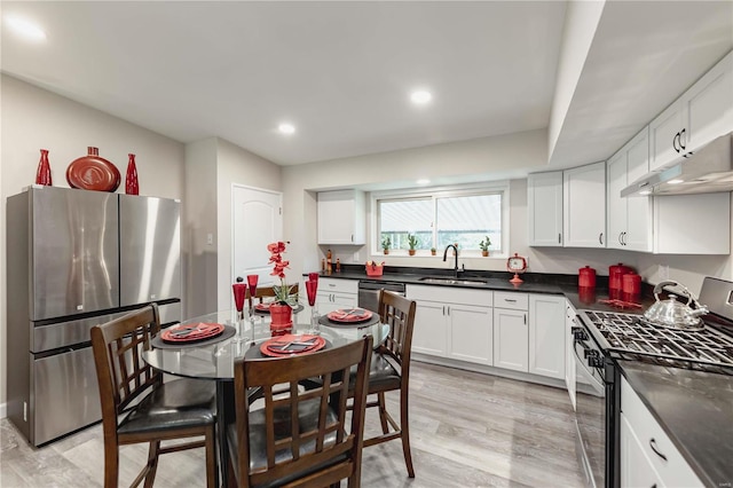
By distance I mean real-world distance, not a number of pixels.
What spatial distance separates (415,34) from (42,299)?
117 inches

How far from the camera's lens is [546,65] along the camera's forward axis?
2.09 metres

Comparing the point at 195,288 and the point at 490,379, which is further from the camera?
the point at 195,288

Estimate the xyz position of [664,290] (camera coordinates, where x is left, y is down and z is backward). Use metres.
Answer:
(-2.22, 0.35, -2.32)

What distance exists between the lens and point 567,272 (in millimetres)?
3352

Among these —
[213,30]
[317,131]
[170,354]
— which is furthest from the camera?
[317,131]

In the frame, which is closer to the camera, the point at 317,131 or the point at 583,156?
the point at 583,156

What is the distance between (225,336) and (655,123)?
9.03ft

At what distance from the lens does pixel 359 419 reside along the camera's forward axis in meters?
1.24

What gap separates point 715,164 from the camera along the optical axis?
110cm

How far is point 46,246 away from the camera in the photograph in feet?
6.93

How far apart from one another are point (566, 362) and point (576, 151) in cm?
178

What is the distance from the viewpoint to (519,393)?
2748 mm

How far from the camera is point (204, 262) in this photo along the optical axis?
3.56 meters

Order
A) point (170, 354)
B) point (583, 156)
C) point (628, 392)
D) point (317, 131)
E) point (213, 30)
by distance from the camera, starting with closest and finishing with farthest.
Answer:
point (628, 392) → point (170, 354) → point (213, 30) → point (583, 156) → point (317, 131)

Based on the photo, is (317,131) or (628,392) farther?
(317,131)

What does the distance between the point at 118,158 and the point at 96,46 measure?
1293mm

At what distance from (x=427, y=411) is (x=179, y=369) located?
1.90 meters

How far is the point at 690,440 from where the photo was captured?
0.78 meters

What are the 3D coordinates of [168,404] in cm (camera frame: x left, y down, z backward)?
(94, 77, -149)

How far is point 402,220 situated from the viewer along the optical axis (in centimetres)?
431

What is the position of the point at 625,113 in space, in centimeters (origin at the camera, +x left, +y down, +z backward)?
(-150, -75, -180)

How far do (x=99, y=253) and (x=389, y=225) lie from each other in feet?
10.3
